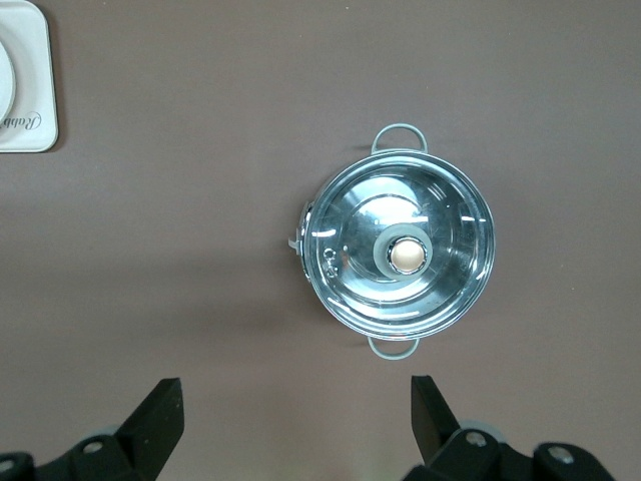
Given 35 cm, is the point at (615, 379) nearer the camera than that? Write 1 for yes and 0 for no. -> 0
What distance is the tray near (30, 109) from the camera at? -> 59.7 cm.
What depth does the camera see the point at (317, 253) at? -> 50.3 cm.
